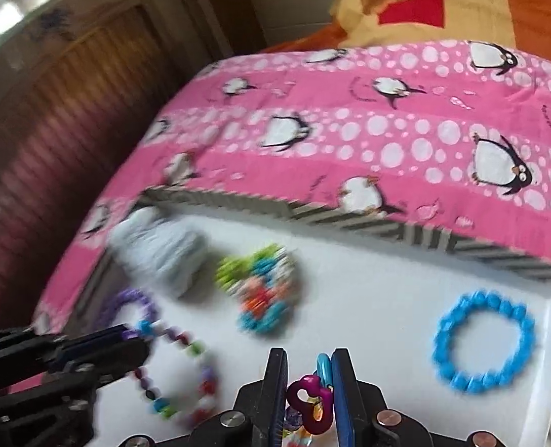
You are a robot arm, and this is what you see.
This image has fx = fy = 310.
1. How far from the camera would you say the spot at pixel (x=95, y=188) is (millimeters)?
486 mm from the camera.
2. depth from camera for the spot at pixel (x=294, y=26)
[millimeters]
Depth: 614 mm.
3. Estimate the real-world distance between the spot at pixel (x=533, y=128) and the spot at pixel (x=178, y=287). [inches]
Just about 12.5 in.
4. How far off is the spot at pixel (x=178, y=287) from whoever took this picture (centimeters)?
It's roughly 20.7 cm from the lens.
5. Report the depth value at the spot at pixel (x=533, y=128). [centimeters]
19.3 cm from the camera.
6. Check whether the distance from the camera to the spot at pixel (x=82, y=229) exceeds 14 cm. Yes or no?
Yes.
